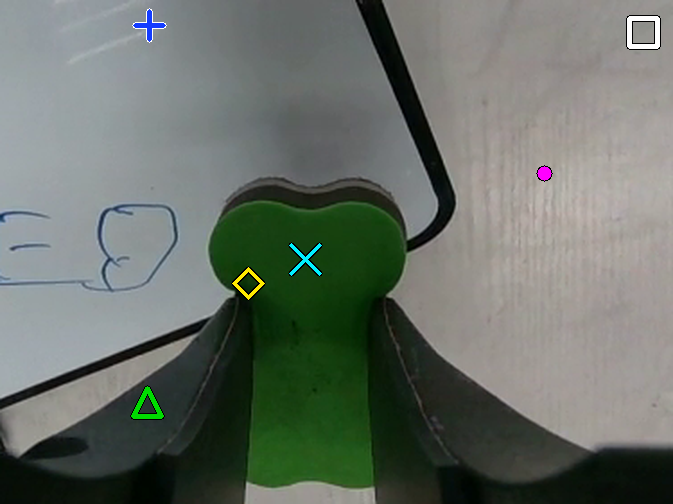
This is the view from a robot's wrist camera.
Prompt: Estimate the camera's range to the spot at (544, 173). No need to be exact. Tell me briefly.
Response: The spot at (544, 173) sits about 25 centimeters away.

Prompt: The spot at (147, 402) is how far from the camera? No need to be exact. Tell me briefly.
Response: 9 centimeters or so.

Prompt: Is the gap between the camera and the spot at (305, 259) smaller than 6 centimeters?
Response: No

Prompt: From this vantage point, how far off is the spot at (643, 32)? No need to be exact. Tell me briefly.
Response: Approximately 24 centimeters.

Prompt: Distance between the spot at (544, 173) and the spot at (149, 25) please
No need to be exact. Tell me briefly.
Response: They're about 15 centimeters apart.

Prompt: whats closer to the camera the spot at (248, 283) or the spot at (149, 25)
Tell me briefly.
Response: The closer one is the spot at (248, 283).

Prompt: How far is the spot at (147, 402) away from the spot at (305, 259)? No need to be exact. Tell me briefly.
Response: Roughly 6 centimeters in a straight line.

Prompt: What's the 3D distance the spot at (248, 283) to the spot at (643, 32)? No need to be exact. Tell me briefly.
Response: It comes to 18 centimeters.

